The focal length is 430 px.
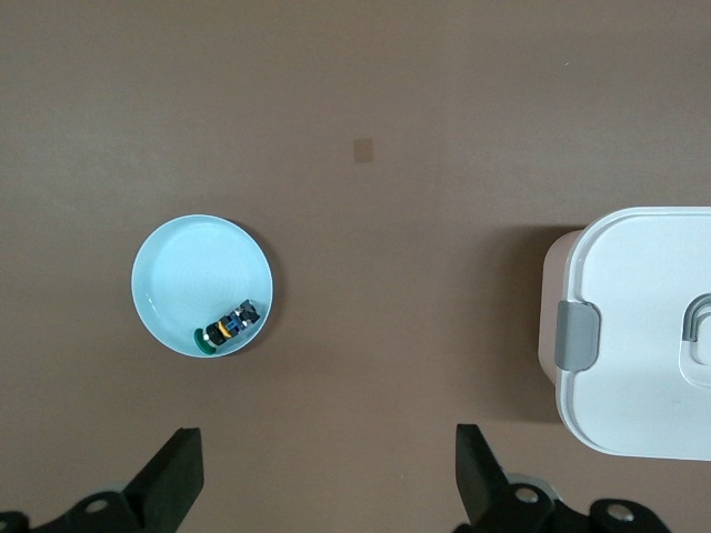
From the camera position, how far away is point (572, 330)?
38.7cm

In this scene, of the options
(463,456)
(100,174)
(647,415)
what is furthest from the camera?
(100,174)

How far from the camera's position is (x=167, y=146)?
54.5 cm

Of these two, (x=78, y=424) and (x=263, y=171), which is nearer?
(x=263, y=171)

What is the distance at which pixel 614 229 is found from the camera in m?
0.37

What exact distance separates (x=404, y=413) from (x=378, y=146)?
0.34 m

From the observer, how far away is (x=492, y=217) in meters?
0.53

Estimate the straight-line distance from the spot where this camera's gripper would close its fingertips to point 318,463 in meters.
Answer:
0.46

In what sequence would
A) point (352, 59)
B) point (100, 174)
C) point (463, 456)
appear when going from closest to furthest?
1. point (463, 456)
2. point (352, 59)
3. point (100, 174)

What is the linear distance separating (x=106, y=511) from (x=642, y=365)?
432mm

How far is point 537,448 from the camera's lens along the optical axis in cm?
56.1

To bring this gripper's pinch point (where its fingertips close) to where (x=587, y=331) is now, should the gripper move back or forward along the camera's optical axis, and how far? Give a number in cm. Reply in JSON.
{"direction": "forward", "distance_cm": 22.2}

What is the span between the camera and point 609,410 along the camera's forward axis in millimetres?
396

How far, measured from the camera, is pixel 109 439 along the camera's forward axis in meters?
0.59

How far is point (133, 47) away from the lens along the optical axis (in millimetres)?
534

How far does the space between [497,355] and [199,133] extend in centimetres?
47.2

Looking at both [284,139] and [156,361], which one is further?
[156,361]

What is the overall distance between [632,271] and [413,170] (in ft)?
0.86

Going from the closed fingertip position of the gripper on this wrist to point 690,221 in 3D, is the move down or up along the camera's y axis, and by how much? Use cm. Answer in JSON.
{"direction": "up", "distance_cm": 10.5}

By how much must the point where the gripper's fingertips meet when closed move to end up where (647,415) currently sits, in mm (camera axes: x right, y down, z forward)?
(278, 72, 232)

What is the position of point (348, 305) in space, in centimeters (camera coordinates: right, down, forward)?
(-1.4, 4.4, 55.4)

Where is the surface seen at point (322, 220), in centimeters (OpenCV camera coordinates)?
(-4.6, -6.4, 54.4)

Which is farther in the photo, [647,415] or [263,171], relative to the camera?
[263,171]

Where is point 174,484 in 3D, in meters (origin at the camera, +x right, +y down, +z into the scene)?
(-0.055, 0.064, 0.127)

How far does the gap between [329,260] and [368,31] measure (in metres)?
0.28

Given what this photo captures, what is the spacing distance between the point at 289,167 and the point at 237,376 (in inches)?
11.18

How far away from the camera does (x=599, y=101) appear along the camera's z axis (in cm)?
51.0
